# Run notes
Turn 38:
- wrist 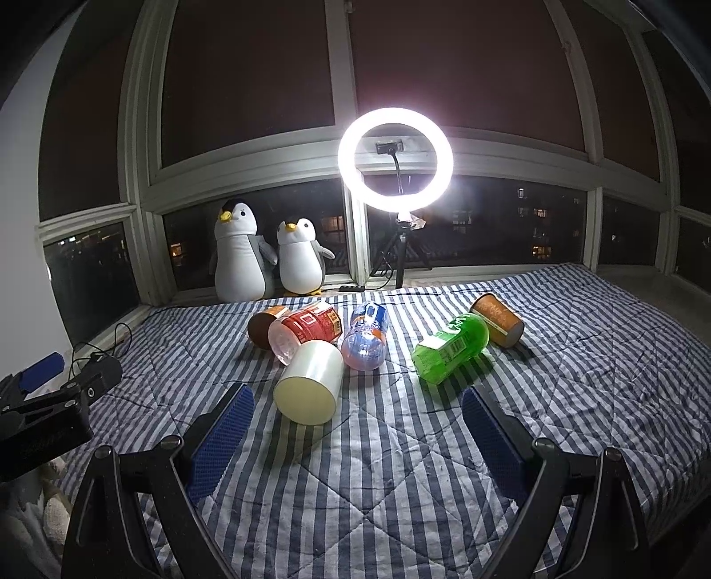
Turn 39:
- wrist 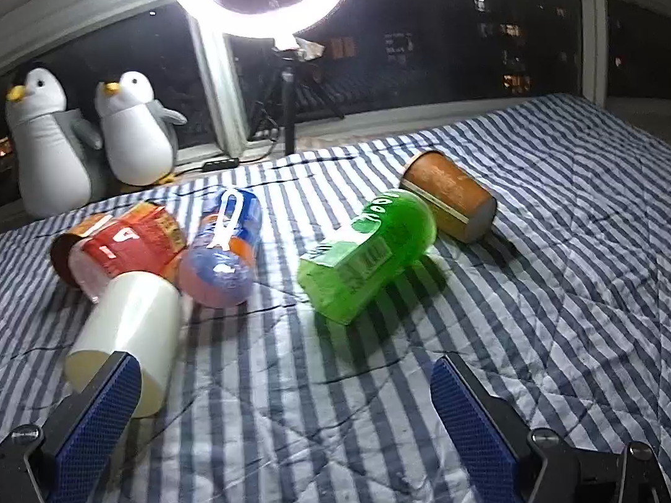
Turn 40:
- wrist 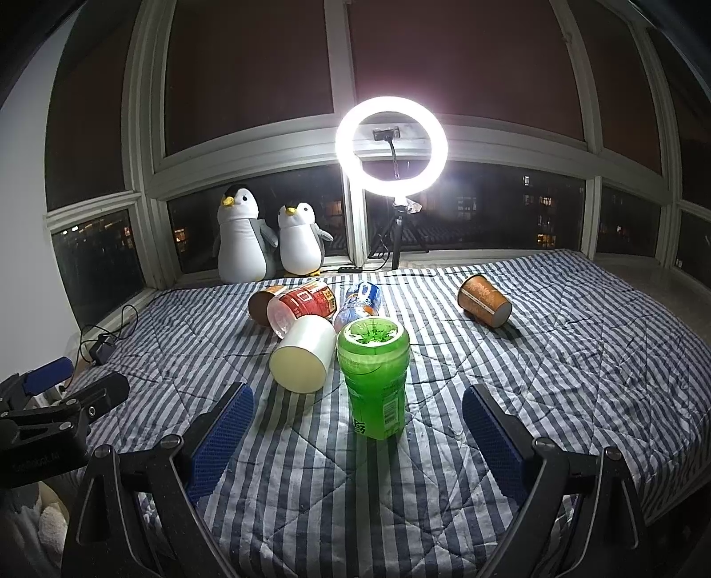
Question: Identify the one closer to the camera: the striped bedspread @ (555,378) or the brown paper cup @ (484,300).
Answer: the striped bedspread

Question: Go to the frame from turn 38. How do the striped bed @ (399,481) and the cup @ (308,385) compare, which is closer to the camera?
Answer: the striped bed

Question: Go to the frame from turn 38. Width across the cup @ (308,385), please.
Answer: 0.070 m

